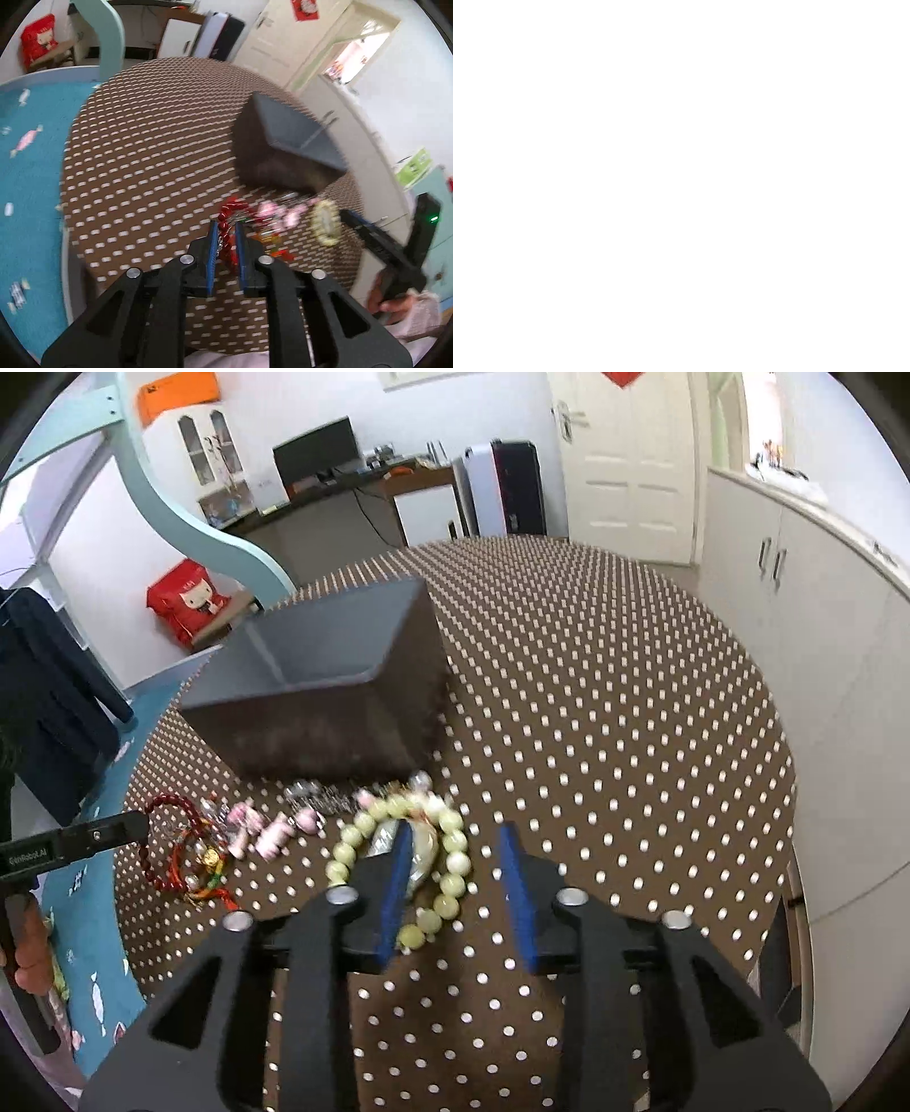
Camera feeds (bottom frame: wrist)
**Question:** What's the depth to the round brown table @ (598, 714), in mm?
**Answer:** ~180 mm

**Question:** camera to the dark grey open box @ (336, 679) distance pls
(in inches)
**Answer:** ~5 in

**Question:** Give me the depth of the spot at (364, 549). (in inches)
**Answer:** ~79 in

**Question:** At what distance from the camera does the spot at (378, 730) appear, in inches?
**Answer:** ~6 in

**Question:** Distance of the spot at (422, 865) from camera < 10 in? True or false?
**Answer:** true

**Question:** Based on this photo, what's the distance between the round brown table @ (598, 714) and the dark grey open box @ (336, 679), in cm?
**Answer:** ~13 cm

